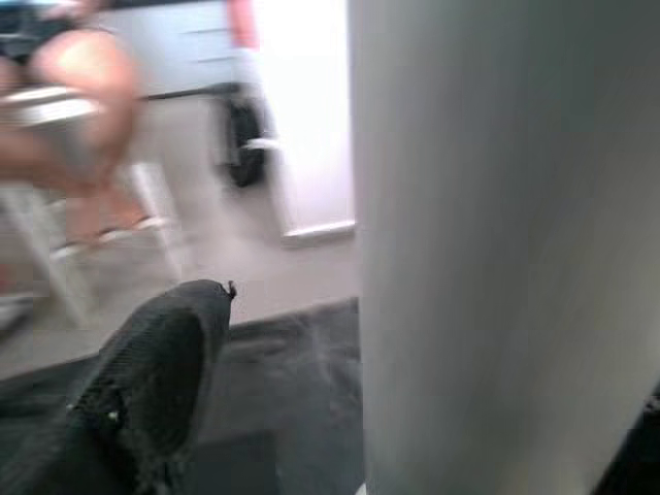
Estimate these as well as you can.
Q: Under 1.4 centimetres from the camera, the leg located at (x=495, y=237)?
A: No
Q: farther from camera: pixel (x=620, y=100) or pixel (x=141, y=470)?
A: Pixel (x=141, y=470)
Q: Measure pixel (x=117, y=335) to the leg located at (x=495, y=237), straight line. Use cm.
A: 6.6 centimetres
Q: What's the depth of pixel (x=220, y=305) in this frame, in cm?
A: 8.6 centimetres
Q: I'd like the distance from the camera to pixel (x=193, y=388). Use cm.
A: 7.6 centimetres
